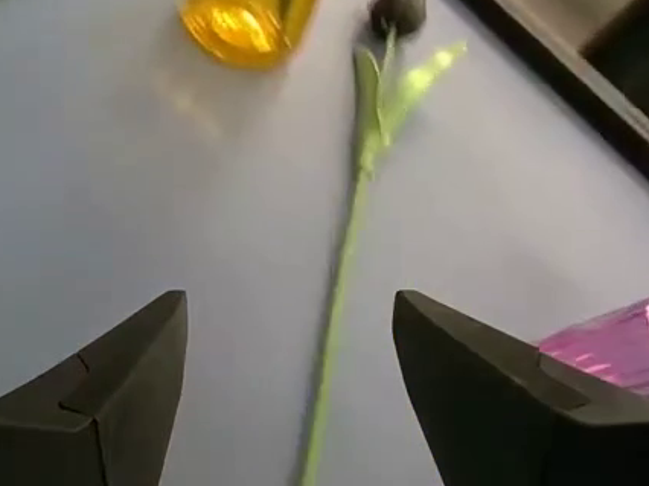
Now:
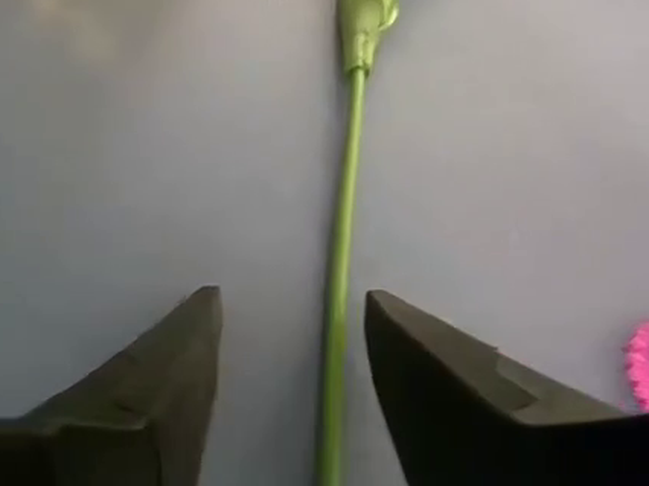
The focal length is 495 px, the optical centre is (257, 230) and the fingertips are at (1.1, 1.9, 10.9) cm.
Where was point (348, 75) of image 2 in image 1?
[355, 175]
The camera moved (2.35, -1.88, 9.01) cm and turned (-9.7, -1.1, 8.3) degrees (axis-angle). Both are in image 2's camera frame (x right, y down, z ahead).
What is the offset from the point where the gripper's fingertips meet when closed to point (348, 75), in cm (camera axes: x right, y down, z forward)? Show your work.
Same point in image 1: (355, 175)
Lens distortion: small
With the camera's turn undone = (355, 175) rotated by (9.7, 1.1, -8.3) degrees = (353, 72)
Disparity in x = 353 − 348 = 5 px, too small to triangulate
Depth ≈ 14.2 cm
Right of the camera = (x − centre x) × depth / focal length = (348 − 257) × 14.2 / 495 = 2.6 cm
Down from the camera = (y − centre y) × depth / focal length = (75 − 230) × 14.2 / 495 = -4.4 cm
From the fingertips = (right, down, depth) − fingertips = (2.6, -4.4, 14.2) − (1.1, 1.9, 10.9) = (1.5, -6.3, 3.3) cm
If I closed now, would that point be between the fingertips? no
